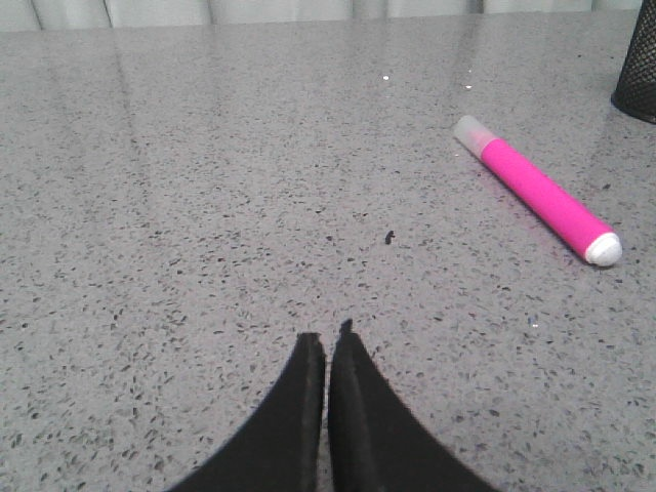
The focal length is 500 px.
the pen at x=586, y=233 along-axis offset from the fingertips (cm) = 9.6
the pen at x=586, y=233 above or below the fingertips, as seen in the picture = above
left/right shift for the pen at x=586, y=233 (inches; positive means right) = 4.2
